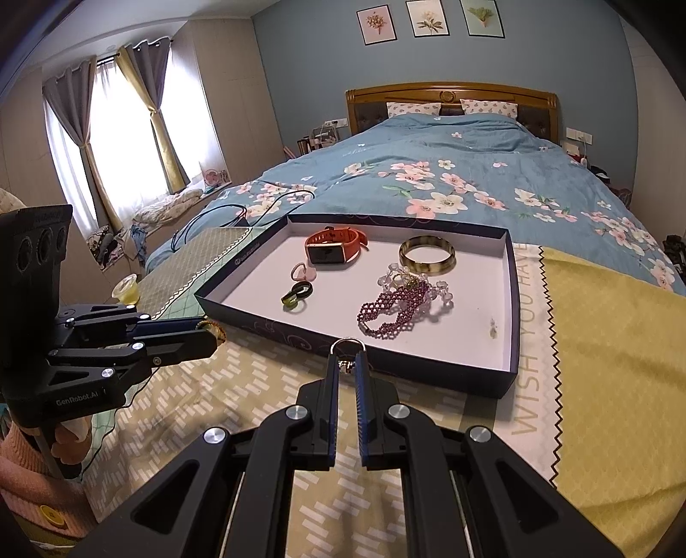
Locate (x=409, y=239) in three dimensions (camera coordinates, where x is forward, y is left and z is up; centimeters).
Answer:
(29.4, -7.5, 6.6)

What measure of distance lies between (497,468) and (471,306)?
180 mm

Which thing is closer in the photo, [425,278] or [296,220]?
[425,278]

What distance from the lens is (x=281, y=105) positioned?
2280 millimetres

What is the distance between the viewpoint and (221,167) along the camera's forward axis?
2157 mm

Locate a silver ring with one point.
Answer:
(348, 344)

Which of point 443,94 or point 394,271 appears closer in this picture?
point 394,271

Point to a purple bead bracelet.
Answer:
[392,311]

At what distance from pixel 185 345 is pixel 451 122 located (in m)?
1.98

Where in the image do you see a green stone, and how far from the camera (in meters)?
(292, 298), 0.256 meters

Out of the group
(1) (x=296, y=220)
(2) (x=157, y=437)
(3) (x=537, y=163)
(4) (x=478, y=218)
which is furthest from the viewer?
(3) (x=537, y=163)

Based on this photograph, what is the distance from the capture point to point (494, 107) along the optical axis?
1.28 meters

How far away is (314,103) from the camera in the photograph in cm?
213.1

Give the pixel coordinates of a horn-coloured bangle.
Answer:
(426, 256)

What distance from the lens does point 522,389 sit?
0.15 metres

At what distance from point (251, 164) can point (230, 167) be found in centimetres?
25.5

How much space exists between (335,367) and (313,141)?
8.670ft

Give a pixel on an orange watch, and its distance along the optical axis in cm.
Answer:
(334, 249), 28.6 cm

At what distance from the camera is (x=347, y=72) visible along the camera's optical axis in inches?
69.71

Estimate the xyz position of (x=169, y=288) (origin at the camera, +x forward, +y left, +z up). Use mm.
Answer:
(342, 268, 13)

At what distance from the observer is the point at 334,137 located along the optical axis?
89.67 inches

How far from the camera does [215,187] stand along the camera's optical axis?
7.121 ft
